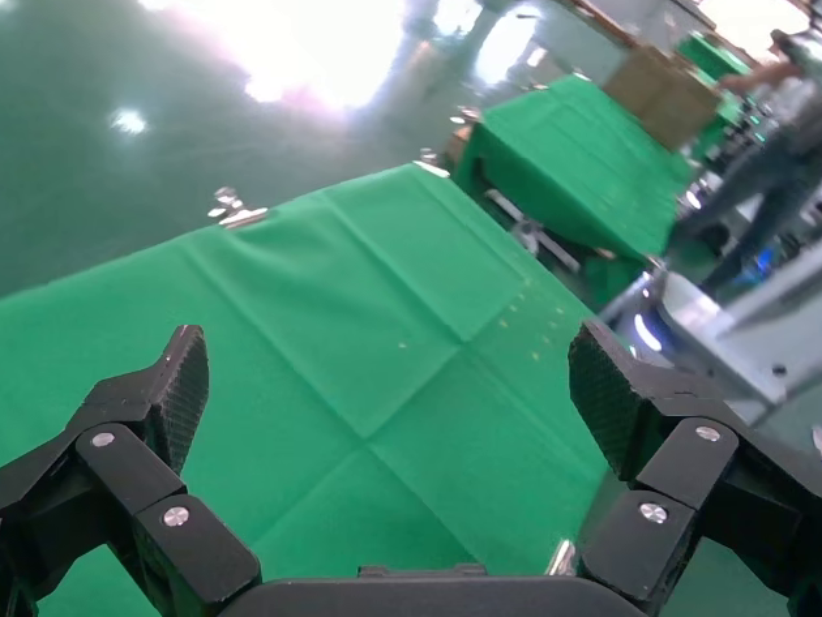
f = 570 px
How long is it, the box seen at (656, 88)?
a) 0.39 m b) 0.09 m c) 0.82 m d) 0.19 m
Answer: a)
